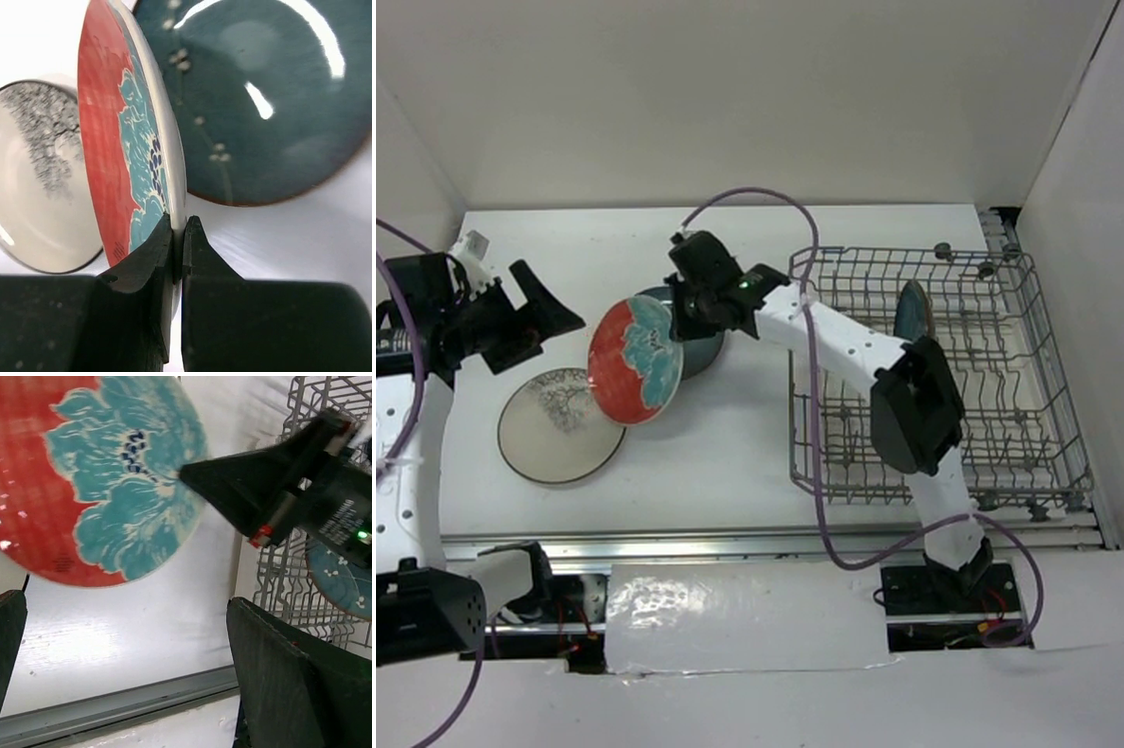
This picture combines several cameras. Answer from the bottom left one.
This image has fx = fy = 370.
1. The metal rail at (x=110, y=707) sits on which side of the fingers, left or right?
left
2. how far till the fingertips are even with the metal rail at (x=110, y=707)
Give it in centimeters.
around 7.5 cm
